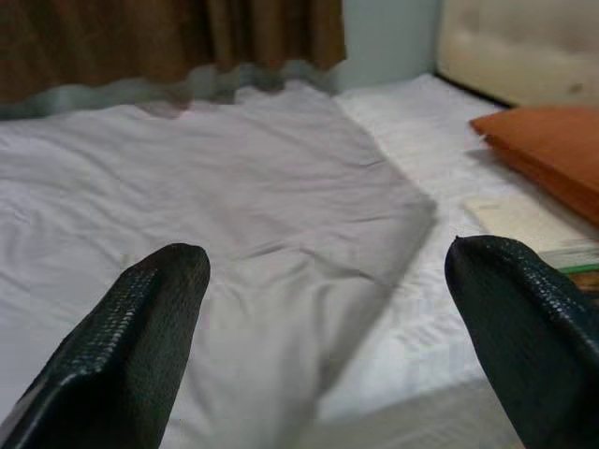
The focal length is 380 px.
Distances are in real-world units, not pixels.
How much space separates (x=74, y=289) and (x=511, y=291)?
556 millimetres

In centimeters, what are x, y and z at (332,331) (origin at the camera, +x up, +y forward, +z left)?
(-11.1, 38.9, -3.2)

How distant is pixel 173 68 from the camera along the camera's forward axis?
905 mm

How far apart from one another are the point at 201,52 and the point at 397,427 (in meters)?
0.95

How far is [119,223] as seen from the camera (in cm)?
62.9

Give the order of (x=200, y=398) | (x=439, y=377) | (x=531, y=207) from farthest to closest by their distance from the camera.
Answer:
1. (x=531, y=207)
2. (x=439, y=377)
3. (x=200, y=398)

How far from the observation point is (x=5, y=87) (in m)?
0.87

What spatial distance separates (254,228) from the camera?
59.5 cm

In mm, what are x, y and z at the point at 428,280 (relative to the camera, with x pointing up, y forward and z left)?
(-76, 507, -171)

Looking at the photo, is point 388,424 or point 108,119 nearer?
point 388,424

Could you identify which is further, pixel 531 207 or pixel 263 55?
pixel 263 55

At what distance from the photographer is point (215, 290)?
426mm

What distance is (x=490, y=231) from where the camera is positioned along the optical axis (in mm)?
579

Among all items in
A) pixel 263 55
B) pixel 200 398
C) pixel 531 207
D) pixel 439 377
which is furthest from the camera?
pixel 263 55

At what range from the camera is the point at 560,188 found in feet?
1.91

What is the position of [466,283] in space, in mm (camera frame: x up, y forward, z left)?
(-14, 91, -40)

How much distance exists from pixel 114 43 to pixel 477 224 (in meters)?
0.93

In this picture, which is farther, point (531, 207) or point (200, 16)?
point (200, 16)

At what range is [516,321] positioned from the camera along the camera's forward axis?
0.07m

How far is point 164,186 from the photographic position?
72.9 centimetres

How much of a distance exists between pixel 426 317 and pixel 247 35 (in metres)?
0.85

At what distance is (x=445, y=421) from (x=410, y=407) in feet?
0.22

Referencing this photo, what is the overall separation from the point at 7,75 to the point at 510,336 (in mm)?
1140
